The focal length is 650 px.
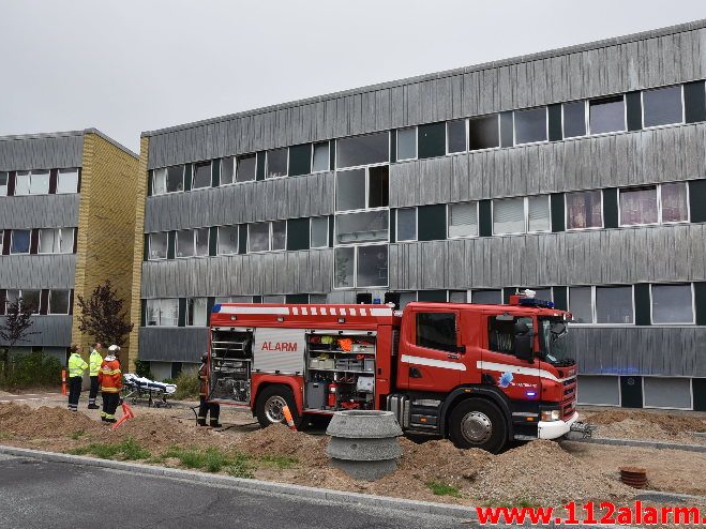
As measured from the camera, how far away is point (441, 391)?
1226 centimetres

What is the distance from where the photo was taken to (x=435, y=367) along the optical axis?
40.7 ft

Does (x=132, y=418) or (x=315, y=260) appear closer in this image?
(x=132, y=418)

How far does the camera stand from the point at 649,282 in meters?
19.1

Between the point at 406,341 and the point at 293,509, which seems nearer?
the point at 293,509

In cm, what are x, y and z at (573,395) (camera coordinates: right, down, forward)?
(416, 247, 1232)

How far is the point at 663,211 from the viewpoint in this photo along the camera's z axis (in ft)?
63.4

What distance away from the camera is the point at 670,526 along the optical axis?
24.3 feet

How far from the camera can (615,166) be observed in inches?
789

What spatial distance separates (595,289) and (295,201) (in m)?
12.1

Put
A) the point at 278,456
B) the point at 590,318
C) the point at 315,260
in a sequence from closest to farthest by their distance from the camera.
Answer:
1. the point at 278,456
2. the point at 590,318
3. the point at 315,260

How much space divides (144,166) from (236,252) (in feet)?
23.4

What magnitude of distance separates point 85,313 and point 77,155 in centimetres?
813

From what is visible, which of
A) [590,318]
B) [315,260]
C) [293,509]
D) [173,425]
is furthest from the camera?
[315,260]

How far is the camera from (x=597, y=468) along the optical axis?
1054 centimetres

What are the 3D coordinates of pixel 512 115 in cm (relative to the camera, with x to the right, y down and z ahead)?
(535, -501, 2191)

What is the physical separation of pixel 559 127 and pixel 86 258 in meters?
22.1

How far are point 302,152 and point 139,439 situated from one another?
1639 cm

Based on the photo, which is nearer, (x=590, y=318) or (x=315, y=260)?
(x=590, y=318)

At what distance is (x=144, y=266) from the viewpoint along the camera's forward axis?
30.2 m

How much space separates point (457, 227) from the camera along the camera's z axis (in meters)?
22.6

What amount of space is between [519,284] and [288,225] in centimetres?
987

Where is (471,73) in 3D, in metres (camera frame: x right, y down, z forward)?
(4.14, -6.65, 22.73)
